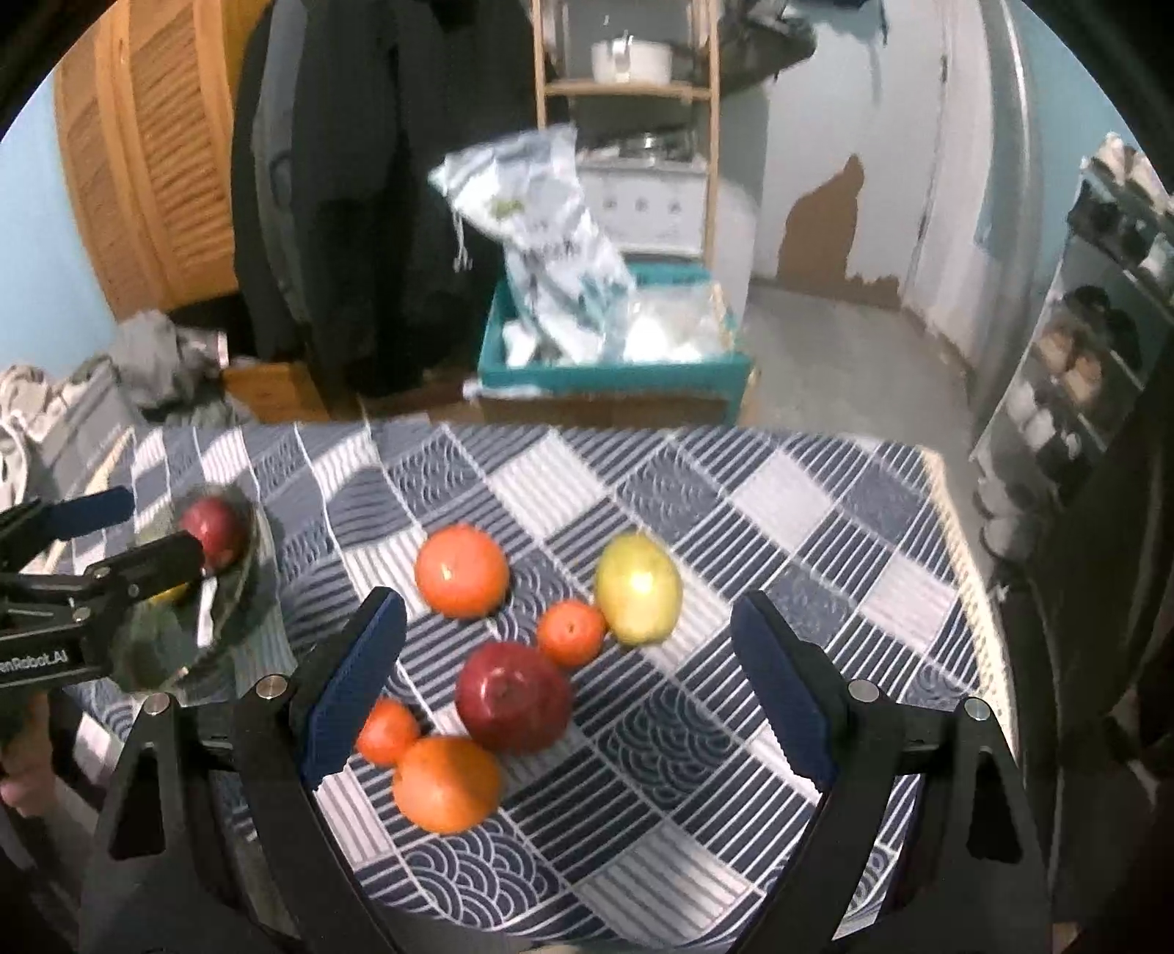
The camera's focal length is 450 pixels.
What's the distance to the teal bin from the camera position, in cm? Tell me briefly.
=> Approximately 54.2 cm.
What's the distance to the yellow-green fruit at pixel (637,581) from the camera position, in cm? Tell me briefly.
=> Approximately 27.7 cm.
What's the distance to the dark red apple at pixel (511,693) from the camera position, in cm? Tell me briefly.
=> Approximately 22.9 cm.
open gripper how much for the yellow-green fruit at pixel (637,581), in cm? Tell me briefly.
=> Approximately 5.6 cm.
